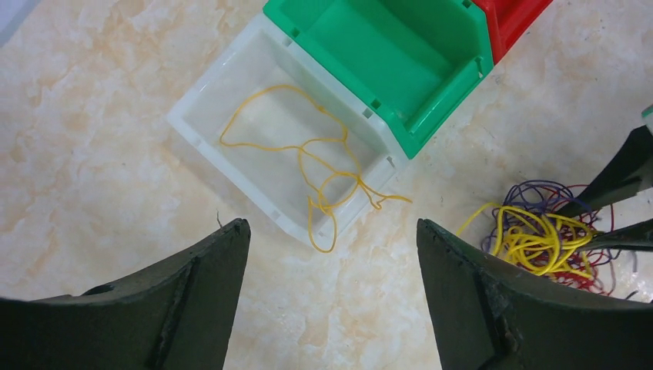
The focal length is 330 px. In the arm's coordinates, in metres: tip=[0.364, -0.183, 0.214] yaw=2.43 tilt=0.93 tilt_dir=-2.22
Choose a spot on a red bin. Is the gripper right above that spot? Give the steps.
Red bin: pixel (510, 23)
Going straight down, the gripper lands at: (346, 217)
Offset right in the image ≈ 0.152 m
Offset up in the image ≈ 0.177 m
Image right, in the arm's axes = (cos(yaw), sin(yaw)) = (cos(2.43), sin(2.43)) = (-0.757, 0.653)
Image up, in the arm's axes = (-sin(yaw), cos(yaw)) = (-0.653, -0.757)
Move = offset right × image right + offset up × image up = 0.152 × (-0.757, 0.653) + 0.177 × (-0.653, -0.757) = (-0.231, -0.035) m
New position = tip + move = (0.364, -0.183) + (-0.231, -0.035) = (0.133, -0.218) m
Distance to move = √((-0.231)² + (-0.035)²) = 0.234 m
Lined up (within 0.02 m)? 0.234 ≥ 0.02, so no
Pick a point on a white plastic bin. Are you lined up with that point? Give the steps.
White plastic bin: pixel (264, 62)
Going straight down, the gripper lands at: (346, 217)
Offset right in the image ≈ -0.078 m
Offset up in the image ≈ 0.148 m
Image right, in the arm's axes = (cos(yaw), sin(yaw)) = (cos(2.43), sin(2.43)) = (-0.757, 0.653)
Image up, in the arm's axes = (-sin(yaw), cos(yaw)) = (-0.653, -0.757)
Move = offset right × image right + offset up × image up = -0.078 × (-0.757, 0.653) + 0.148 × (-0.653, -0.757) = (-0.038, -0.163) m
New position = tip + move = (0.364, -0.183) + (-0.038, -0.163) = (0.326, -0.346) m
Distance to move = √((-0.038)² + (-0.163)²) = 0.167 m
Lined up (within 0.02 m)? 0.167 ≥ 0.02, so no
